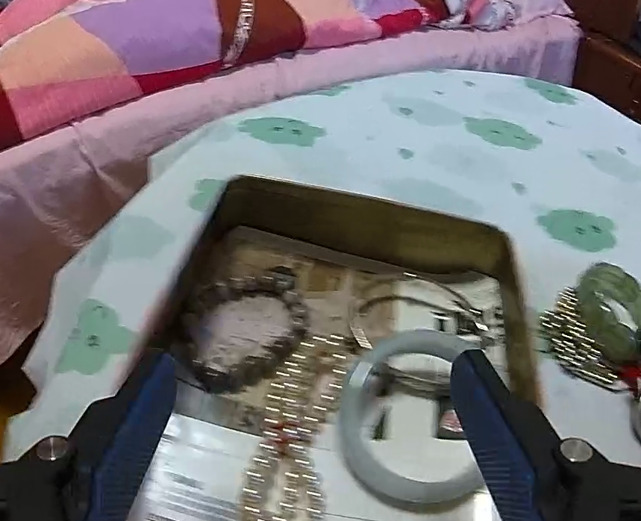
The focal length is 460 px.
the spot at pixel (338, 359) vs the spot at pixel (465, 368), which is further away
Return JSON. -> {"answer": "spot at pixel (338, 359)"}
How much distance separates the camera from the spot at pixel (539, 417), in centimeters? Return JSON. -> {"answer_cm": 8.4}
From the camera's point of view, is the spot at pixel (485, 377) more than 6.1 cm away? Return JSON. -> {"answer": true}
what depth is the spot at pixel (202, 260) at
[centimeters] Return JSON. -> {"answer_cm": 21.5}
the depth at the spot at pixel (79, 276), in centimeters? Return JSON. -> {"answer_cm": 26.0}
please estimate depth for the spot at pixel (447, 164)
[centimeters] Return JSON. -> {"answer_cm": 32.7}
